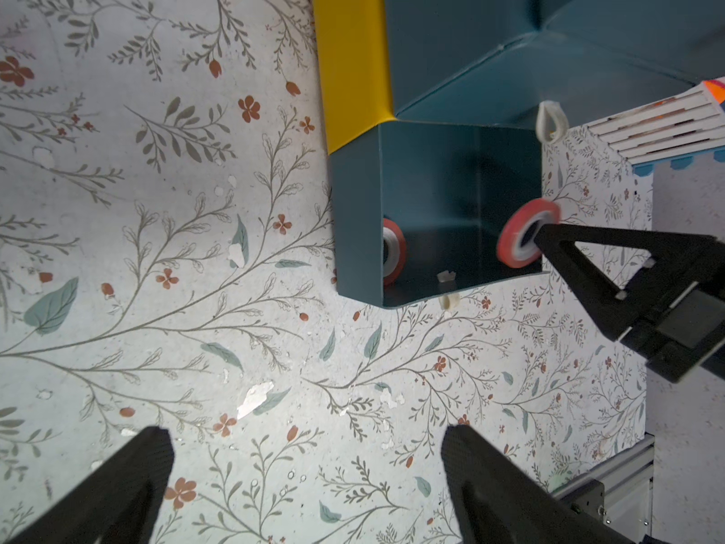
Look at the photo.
(1) Let me know the depth of the spot at 221,376. Tell me briefly.
Solution: Roughly 196 mm from the viewpoint.
(2) From the spot at 381,77, how far is the spot at 309,318? Tell me briefly.
Solution: Best guess: 158 mm.
(3) Let me know the depth of the spot at 507,187. Answer in a sentence.
Solution: That's 316 mm.
(4) hey which is further back, the spot at 413,480 or the spot at 309,318
Tell me briefly.
Solution: the spot at 413,480
(5) Quick one: depth of the spot at 381,77? Tell me briefly.
Solution: About 174 mm from the camera.
(6) Of the spot at 543,245 and the spot at 584,391, which one is farther from the camera? Answer in a sentence.
Solution: The spot at 584,391 is the farther one.
